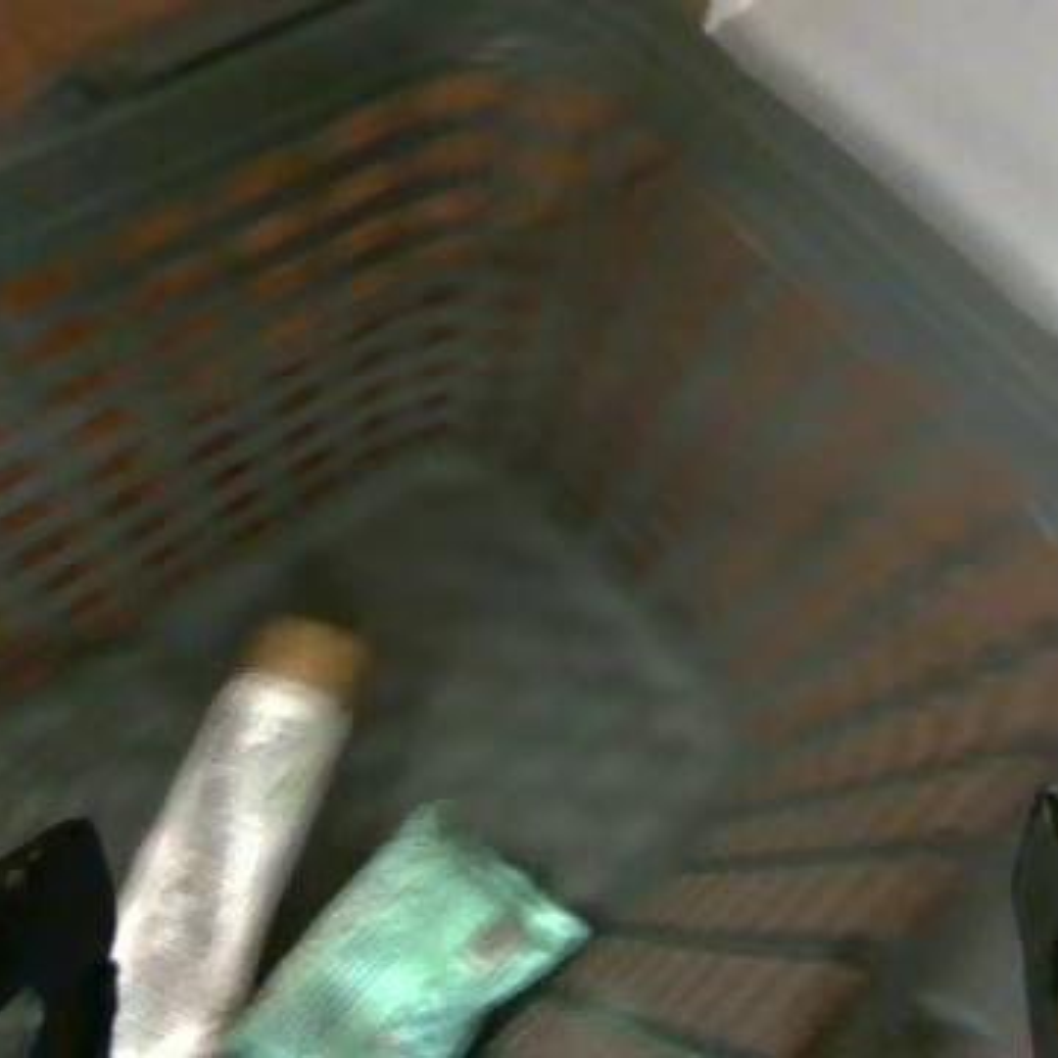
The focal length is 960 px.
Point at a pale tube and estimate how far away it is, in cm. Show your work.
Location: (236, 839)
Opposite edges: (156, 815), (292, 869)
Span in pixels = √((292 − 156)² + (869 − 815)²) = 146 px
Actual span ≈ 5.2 cm
Distance from the camera = focal length × actual span ÷ span in pixels = 960 × 5.2 ÷ 146 = 34.2 cm
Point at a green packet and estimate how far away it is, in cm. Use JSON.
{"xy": [439, 941], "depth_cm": 35.3}
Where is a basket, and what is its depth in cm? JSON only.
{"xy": [780, 442], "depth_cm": 32.6}
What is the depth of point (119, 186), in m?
0.257
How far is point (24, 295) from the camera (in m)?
0.262
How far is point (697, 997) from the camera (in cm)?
27.2
